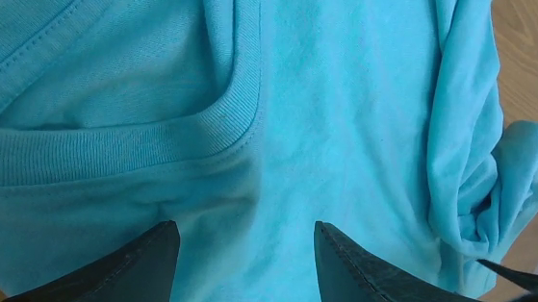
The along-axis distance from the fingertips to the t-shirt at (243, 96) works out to 1.0 inches.
